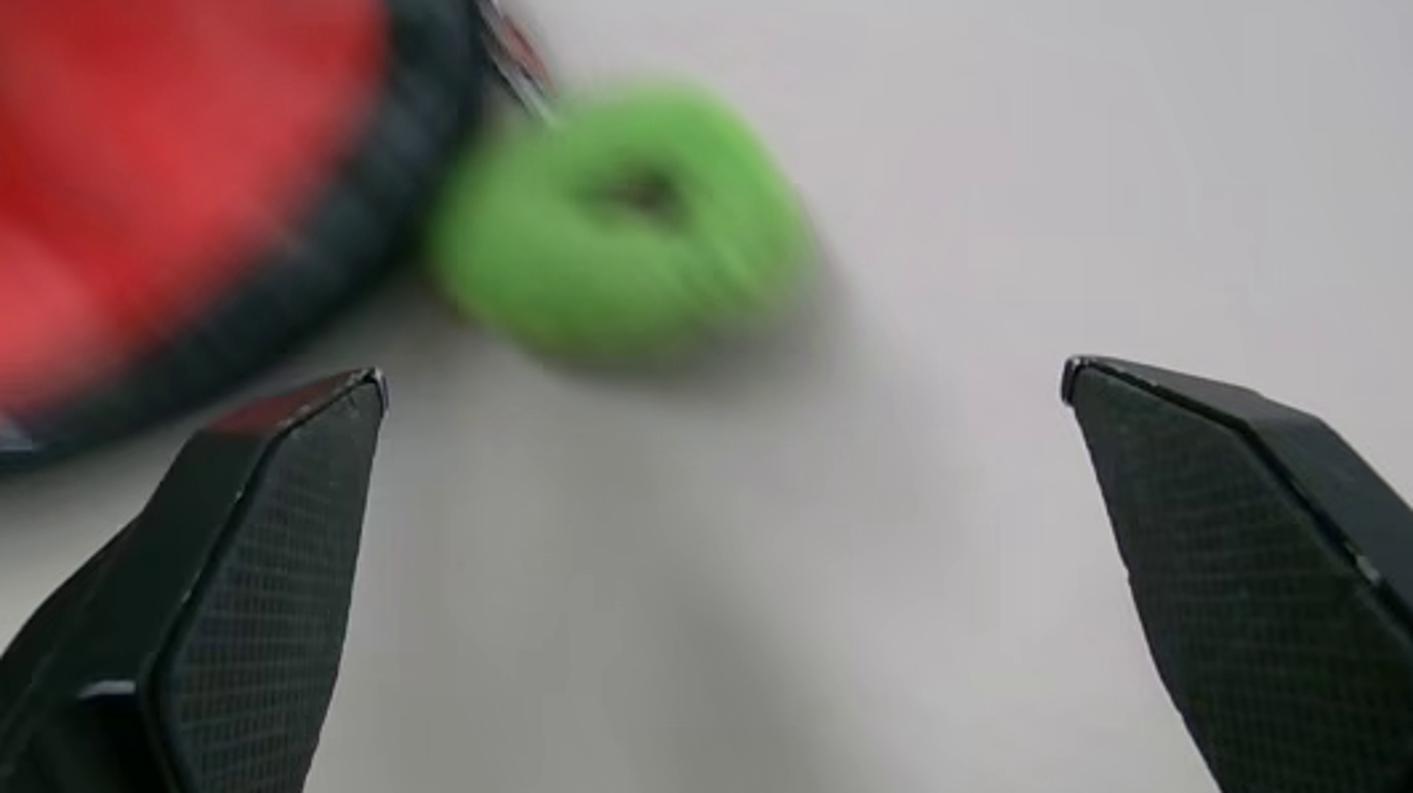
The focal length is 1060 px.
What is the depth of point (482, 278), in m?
0.176
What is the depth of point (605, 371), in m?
0.180
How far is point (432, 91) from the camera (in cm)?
19.5
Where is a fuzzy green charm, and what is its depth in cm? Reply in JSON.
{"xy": [618, 230], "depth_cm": 17.2}
